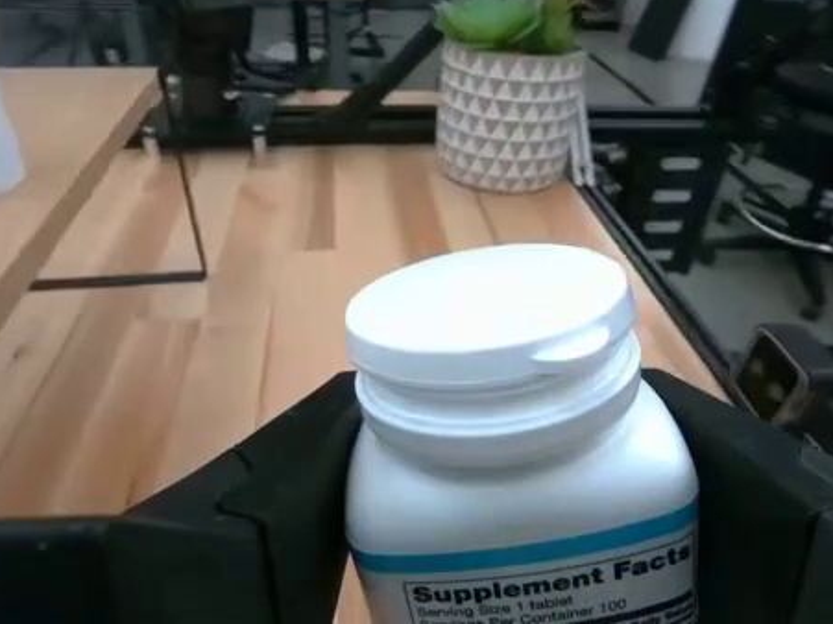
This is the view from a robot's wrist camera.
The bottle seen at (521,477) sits 0.036 meters from the gripper's fingertips.
